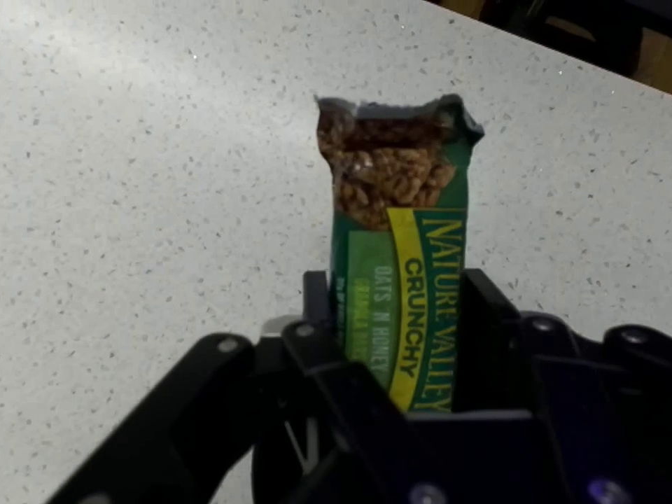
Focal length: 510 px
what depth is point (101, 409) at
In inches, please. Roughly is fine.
approx. 9 in
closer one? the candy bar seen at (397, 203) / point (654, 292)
the candy bar seen at (397, 203)
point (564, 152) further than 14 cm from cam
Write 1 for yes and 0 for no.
1
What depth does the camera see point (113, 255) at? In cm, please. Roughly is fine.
approx. 24 cm
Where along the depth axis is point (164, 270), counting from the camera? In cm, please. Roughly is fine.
approx. 24 cm
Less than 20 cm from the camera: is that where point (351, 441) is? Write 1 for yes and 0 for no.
1
